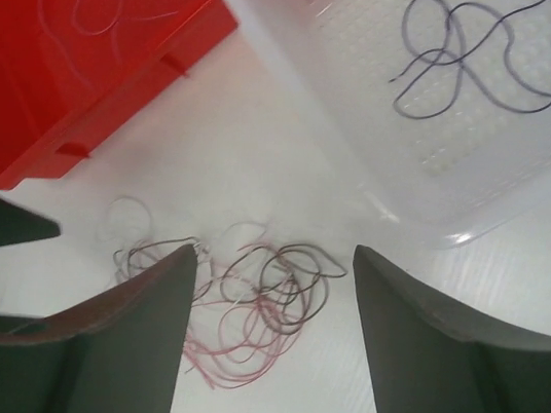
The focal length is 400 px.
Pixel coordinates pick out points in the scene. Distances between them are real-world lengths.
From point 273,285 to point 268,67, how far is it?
0.20 metres

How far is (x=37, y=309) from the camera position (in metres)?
0.47

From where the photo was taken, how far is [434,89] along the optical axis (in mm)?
340

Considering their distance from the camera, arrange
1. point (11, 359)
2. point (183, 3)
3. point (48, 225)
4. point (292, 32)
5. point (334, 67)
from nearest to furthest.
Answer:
point (11, 359) < point (48, 225) < point (292, 32) < point (334, 67) < point (183, 3)

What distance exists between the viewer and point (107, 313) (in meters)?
0.08

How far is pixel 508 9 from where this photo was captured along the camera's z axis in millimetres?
327

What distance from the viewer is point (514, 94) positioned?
1.056 ft

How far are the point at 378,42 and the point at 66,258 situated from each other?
405 mm

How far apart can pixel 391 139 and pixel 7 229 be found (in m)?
0.31

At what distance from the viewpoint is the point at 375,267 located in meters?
0.12

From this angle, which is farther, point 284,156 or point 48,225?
point 284,156

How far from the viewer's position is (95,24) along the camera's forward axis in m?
0.45

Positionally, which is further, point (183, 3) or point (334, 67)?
point (183, 3)

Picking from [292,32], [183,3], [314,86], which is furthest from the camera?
[183,3]

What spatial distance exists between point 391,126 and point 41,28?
0.43 m

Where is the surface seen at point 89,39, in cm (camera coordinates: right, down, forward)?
(-21.2, -19.1, 45.3)

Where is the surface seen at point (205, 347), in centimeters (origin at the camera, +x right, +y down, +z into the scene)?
(-7.0, 14.2, 39.8)

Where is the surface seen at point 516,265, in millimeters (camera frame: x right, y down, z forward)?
(197, 48, 322)

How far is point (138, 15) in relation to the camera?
1.424 ft

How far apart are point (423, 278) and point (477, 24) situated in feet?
0.72

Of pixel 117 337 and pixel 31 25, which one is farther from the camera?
pixel 31 25

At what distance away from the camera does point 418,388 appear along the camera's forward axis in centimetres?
8.1

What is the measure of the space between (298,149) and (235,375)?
0.749 ft
